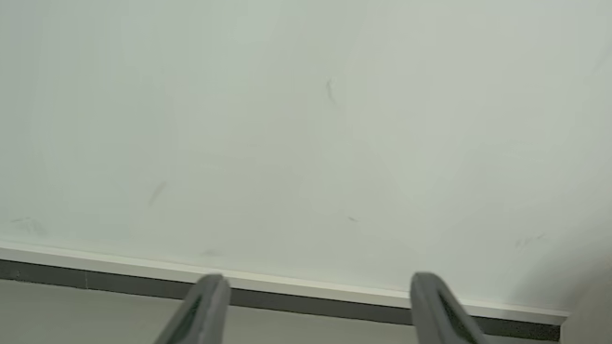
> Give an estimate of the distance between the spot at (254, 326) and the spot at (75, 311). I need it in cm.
27.8 cm
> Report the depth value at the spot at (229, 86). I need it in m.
0.586 m
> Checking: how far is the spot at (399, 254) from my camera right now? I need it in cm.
71.9 cm
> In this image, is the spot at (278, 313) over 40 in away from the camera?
No
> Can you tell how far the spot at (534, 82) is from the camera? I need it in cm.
60.0 cm
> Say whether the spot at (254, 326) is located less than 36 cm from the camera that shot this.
No
